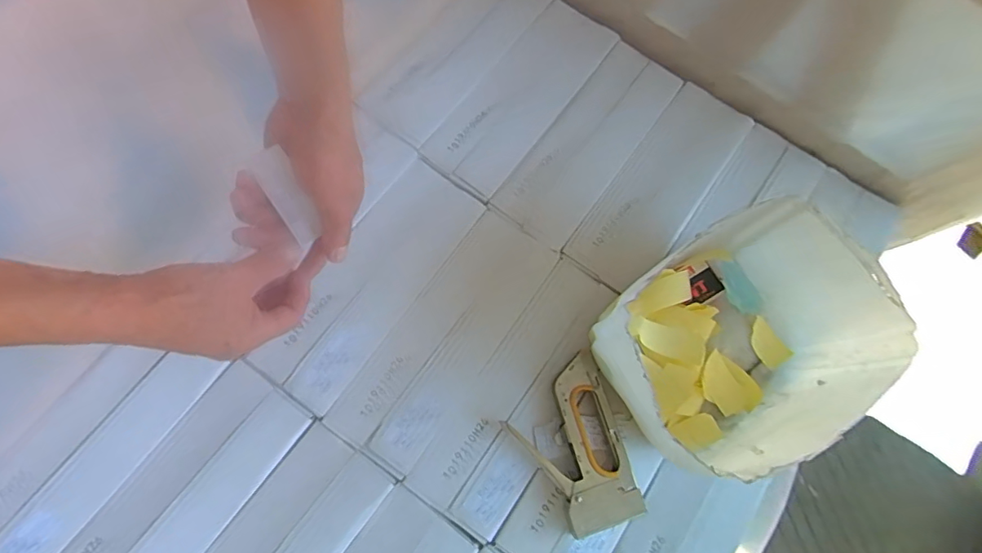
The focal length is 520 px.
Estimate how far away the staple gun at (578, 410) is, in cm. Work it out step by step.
Opposite edges: (556, 377), (645, 512)
Physical size ≈ 17.0 cm
Apparent size = √((645 - 556)² + (512 - 377)²) = 162 px
Distance = focal length × physical size / apparent size = 520 × 17.0 / 162 = 54.6 cm
